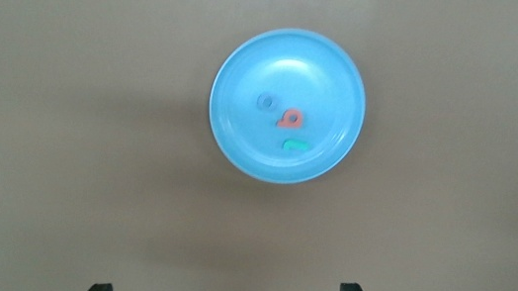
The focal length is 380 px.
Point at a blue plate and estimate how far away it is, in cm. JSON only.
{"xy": [287, 98], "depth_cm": 50.5}
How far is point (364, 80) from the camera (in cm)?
50.5
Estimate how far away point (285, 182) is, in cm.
51.3
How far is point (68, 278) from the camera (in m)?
0.580
